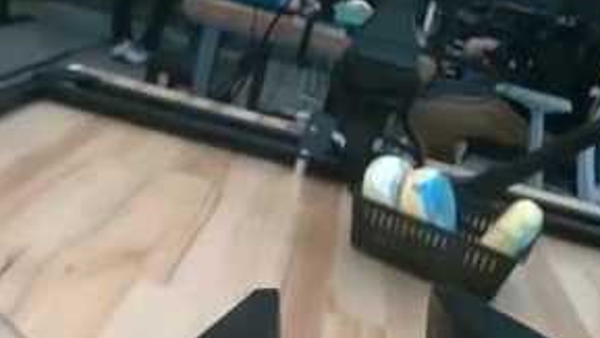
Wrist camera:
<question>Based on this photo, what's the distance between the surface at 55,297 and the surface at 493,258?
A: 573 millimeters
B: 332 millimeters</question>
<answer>B</answer>
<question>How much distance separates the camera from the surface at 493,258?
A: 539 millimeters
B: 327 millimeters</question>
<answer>A</answer>
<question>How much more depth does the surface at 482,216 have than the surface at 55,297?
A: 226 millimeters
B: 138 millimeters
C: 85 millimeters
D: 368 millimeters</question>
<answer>A</answer>
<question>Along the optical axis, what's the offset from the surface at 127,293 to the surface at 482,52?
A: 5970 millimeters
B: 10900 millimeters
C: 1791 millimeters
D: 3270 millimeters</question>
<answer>C</answer>
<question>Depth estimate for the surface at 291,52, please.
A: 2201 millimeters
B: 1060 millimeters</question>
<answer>A</answer>
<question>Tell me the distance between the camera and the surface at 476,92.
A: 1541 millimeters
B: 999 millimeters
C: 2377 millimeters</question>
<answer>C</answer>
